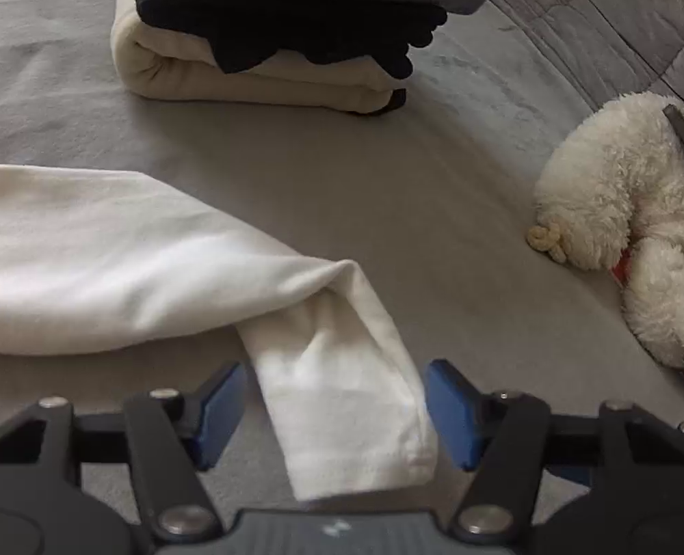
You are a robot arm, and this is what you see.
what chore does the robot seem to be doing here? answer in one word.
folding
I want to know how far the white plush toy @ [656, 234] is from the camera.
It's 0.355 meters away.
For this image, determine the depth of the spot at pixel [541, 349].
It's about 0.297 meters away.
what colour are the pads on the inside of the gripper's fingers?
the pads are blue.
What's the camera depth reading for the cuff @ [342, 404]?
Somewhere near 0.198 meters.
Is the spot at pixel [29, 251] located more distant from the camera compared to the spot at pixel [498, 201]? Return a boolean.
False
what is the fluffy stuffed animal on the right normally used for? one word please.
cuddling
